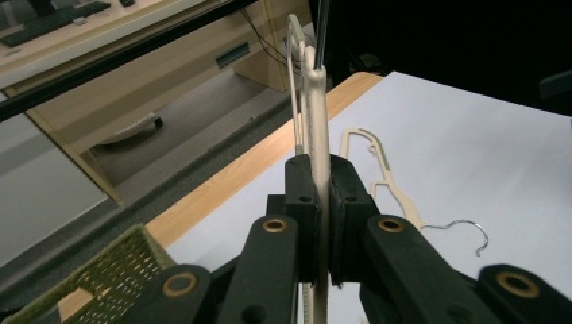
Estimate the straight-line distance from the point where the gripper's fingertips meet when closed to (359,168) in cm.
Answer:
41.3

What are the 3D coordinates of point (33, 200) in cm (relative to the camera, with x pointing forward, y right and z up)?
(120.0, -104.9, -15.9)

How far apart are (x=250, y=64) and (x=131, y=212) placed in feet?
3.894

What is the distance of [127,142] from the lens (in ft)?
6.044

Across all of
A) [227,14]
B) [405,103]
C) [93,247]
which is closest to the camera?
[405,103]

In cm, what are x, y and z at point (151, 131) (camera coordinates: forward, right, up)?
(187.0, -86.4, 19.5)

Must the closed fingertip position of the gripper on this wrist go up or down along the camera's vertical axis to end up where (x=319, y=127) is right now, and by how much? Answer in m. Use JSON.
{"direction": "up", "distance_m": 0.018}

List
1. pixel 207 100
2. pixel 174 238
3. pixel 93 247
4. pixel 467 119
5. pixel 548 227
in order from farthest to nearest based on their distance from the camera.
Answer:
1. pixel 207 100
2. pixel 93 247
3. pixel 467 119
4. pixel 174 238
5. pixel 548 227

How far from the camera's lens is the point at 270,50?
67.16 inches

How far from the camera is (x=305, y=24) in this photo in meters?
1.786

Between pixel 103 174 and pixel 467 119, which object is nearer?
pixel 467 119

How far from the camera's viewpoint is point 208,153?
5.253 feet

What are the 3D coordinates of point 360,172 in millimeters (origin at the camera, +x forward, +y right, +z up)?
(501, 127, -17)

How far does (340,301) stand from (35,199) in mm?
1395

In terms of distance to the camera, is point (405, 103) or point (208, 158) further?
point (208, 158)

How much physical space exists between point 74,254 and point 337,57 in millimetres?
1558

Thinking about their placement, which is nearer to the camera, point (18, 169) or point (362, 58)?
point (18, 169)

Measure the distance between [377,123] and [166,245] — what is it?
1.471 ft

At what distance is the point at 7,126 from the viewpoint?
1047 millimetres

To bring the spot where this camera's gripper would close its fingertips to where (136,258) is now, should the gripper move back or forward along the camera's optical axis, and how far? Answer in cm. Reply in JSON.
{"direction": "forward", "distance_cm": 25.6}

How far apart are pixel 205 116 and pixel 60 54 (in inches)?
34.29

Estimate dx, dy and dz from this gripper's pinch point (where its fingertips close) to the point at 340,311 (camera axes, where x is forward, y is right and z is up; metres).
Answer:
(0.239, 0.056, -0.173)

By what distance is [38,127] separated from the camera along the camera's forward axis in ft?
3.648

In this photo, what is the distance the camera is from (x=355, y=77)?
749 mm

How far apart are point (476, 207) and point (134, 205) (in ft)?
4.740

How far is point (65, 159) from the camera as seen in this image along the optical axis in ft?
3.983

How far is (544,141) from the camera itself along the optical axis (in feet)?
1.537
